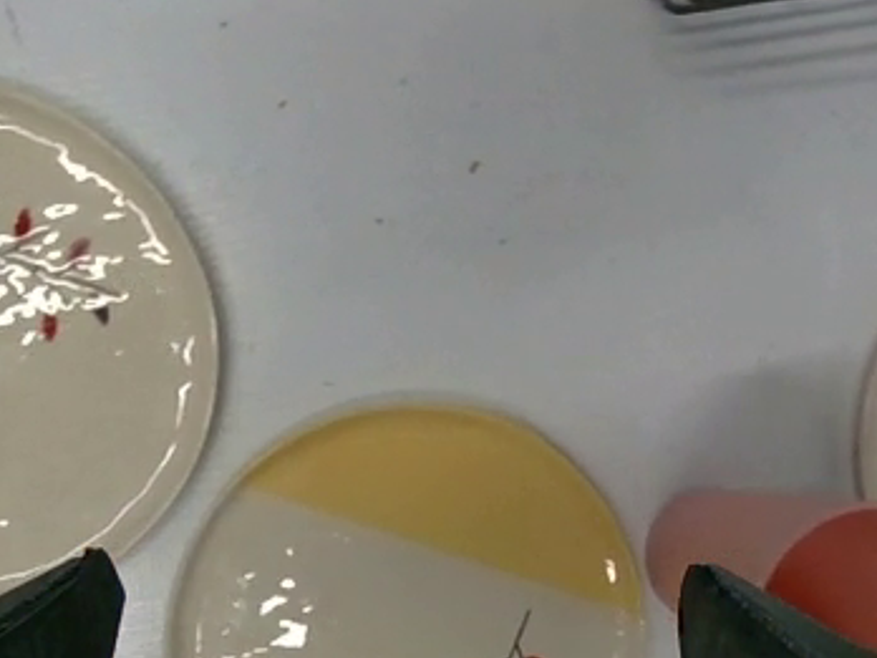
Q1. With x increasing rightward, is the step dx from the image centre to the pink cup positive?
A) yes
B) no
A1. A

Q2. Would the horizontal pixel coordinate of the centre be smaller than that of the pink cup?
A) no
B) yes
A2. B

